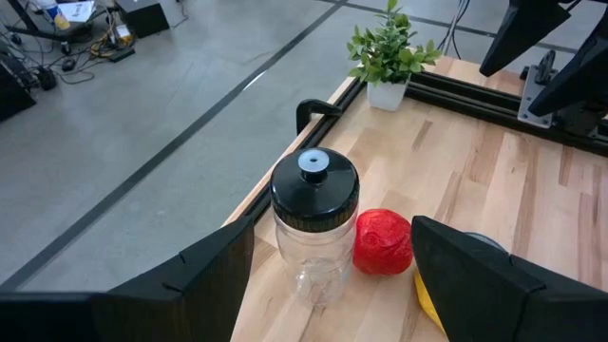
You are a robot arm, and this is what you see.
Q1. Would the red round fruit @ [383, 256] need to move right or left in this photo to end up aligned with the gripper?
A) left
B) right
A1. A)

Q2. With respect to the image's vertical axis, is the black-lidded jar displaced down or up from the red round fruit @ [383, 256]?
A) up
B) down
A2. A)

Q3. In camera depth, does carrying the red round fruit @ [383, 256] to the black-lidded jar take it farther from the lens or closer to the lens?
A) farther
B) closer
A3. B)

